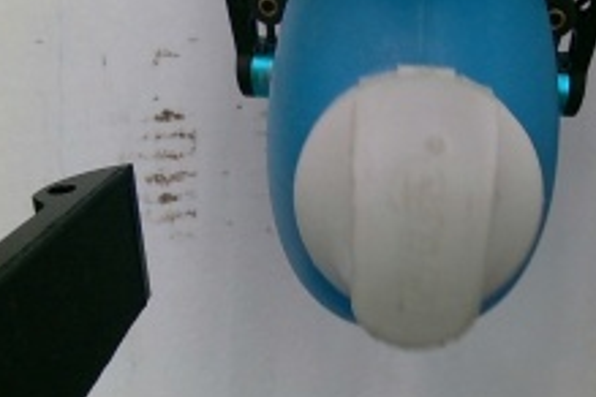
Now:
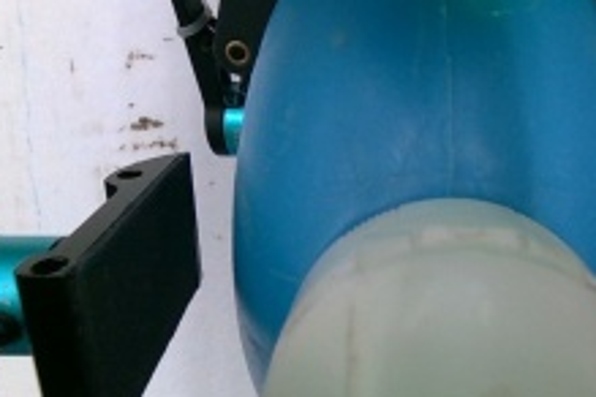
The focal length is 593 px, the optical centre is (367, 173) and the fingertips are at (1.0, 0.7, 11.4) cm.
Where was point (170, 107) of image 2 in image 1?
[191, 101]
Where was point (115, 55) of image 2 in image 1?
[144, 52]
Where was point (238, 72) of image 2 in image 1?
[267, 22]
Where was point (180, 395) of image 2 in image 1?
[185, 370]
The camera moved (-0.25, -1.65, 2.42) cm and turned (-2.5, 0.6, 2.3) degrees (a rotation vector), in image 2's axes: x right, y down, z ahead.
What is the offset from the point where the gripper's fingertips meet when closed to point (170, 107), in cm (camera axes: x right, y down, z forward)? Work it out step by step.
In image 1: (191, 101)
Lens distortion: small
Without the rotation = (191, 101) rotated by (2.5, -0.6, -2.3) degrees = (180, 82)
Parallax in y = 82 - 107 = -25 px
Pixels from centre = 82 - 173 = -91 px
Depth = (focal length · move down - pixels from centre · move ahead) / parallax = (593 · (-1.65) - (-91) · 2.42) / (-25) = (-978.45 - (-220.22)) / (-25) = -758.23 / (-25) = 30.3 cm
Right of the camera = (x - centre x) · depth / focal length = (170 - 367) · 30.3 / 593 = -10.1 cm
Down from the camera = (y - centre y) · depth / focal length = (107 - 173) · 30.3 / 593 = -3.4 cm
Offset = (right, down, depth) - fingertips = (-10.1, -3.4, 30.3) - (1.0, 0.7, 11.4) = (-11.1, -4.1, 18.9) cm
Between the fingers? no
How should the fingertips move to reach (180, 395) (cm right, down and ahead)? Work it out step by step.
In image 1: (185, 370)
Lens distortion: small
Without the rotation = (185, 370) rotated by (2.5, -0.6, -2.3) degrees = (188, 349)
Parallax in y = 349 - 395 = -46 px
Pixels from centre = 349 - 173 = 176 px
Depth = (focal length · move down - pixels from centre · move ahead) / parallax = (593 · (-1.65) - 176 · 2.42) / (-46) = (-978.45 - 425.92) / (-46) = -1404.37 / (-46) = 30.5 cm
Right of the camera = (x - centre x) · depth / focal length = (180 - 367) · 30.5 / 593 = -9.6 cm
Down from the camera = (y - centre y) · depth / focal length = (395 - 173) · 30.5 / 593 = 11.4 cm
Offset = (right, down, depth) - fingertips = (-9.6, 11.4, 30.5) - (1.0, 0.7, 11.4) = (-10.6, 10.7, 19.1) cm
Between the fingers? no
